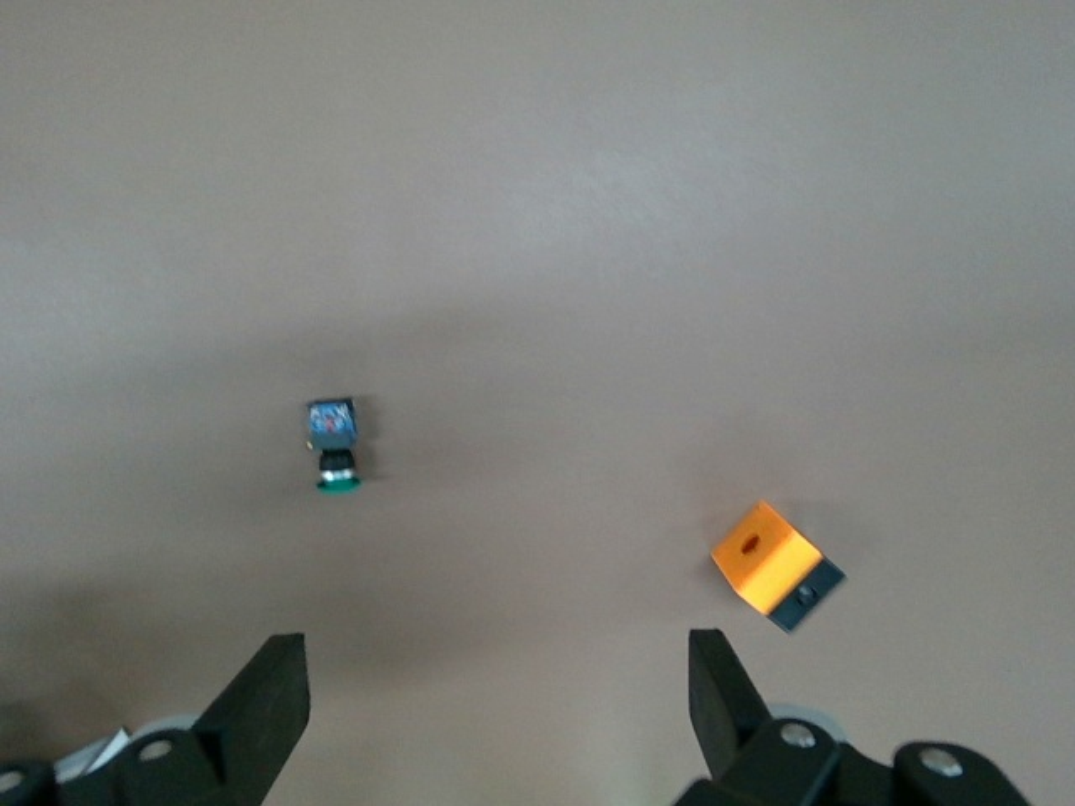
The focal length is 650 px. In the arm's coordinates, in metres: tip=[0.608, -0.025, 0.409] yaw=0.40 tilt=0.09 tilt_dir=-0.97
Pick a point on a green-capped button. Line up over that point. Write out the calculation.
Green-capped button: pixel (335, 445)
Where the gripper would land: (515, 377)
Offset right in the picture: about -0.151 m
Offset up in the picture: about -0.051 m
Picture right, in the arm's axes = (cos(yaw), sin(yaw)) = (cos(0.40), sin(0.40)) = (0.921, 0.389)
Picture up, in the arm's axes = (-sin(yaw), cos(yaw)) = (-0.389, 0.921)
Move = offset right * picture right + offset up * picture up = -0.151 * (0.921, 0.389) + (-0.051) * (-0.389, 0.921) = (-0.119, -0.106) m
Goal = tip + move = (0.608, -0.025) + (-0.119, -0.106) = (0.489, -0.131) m
Distance to move = sqrt((-0.119)^2 + (-0.106)^2) = 0.159 m
Already lined up (within 0.02 m)? 0.159 >= 0.02, so no
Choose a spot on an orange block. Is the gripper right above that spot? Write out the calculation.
Orange block: pixel (771, 563)
Where the gripper would land: (515, 377)
Offset right in the picture: about 0.210 m
Offset up in the picture: about -0.147 m
Picture right, in the arm's axes = (cos(yaw), sin(yaw)) = (cos(0.40), sin(0.40)) = (0.921, 0.389)
Picture up, in the arm's axes = (-sin(yaw), cos(yaw)) = (-0.389, 0.921)
Move = offset right * picture right + offset up * picture up = 0.210 * (0.921, 0.389) + (-0.147) * (-0.389, 0.921) = (0.251, -0.054) m
Goal = tip + move = (0.608, -0.025) + (0.251, -0.054) = (0.859, -0.079) m
Distance to move = sqrt(0.251^2 + (-0.054)^2) = 0.257 m
Lined up (within 0.02 m)? 0.257 >= 0.02, so no
